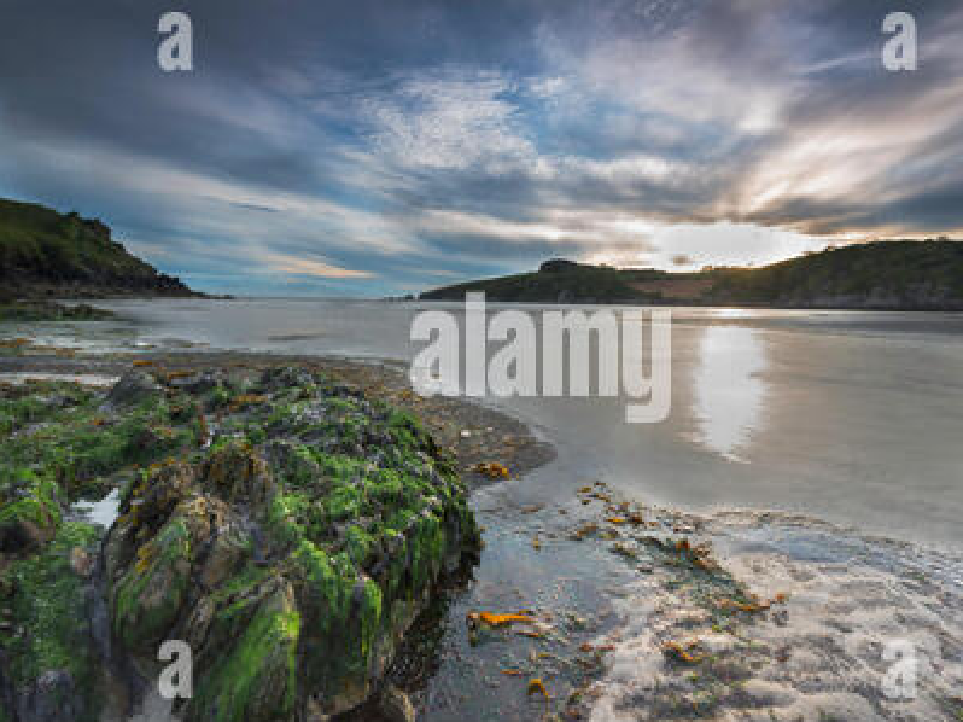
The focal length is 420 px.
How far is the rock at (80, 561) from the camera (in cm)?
271.4
